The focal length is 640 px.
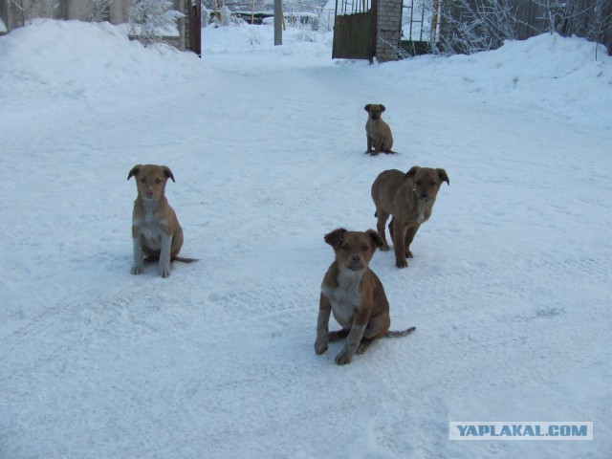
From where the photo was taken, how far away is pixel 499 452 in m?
3.21

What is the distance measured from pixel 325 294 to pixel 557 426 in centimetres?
149

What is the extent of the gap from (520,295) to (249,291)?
7.16 ft

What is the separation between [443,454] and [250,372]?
1.34 metres

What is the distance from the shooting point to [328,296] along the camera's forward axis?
397 cm

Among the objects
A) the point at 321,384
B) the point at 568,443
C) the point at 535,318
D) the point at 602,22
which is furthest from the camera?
the point at 602,22

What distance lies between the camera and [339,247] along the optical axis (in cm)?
392

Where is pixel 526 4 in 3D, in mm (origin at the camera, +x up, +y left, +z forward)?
(6326, -6192, 18000)

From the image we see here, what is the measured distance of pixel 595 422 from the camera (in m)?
3.40

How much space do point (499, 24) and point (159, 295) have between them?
1683 centimetres

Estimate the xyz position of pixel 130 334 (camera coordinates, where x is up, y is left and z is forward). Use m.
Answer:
(-0.73, 1.22, 4.45)

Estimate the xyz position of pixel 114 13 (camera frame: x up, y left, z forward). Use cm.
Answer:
(589, 524, 1750)

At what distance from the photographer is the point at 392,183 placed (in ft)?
19.8

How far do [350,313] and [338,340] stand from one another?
0.44 metres

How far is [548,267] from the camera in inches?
224

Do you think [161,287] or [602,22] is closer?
[161,287]

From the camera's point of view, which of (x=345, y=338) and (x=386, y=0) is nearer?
(x=345, y=338)

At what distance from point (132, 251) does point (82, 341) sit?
71.9 inches

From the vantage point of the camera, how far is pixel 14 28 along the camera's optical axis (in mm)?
14266

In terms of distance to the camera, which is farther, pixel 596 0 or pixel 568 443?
pixel 596 0

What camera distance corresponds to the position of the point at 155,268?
572cm

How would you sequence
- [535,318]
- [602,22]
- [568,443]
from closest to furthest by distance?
[568,443], [535,318], [602,22]

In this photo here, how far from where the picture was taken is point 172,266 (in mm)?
5684
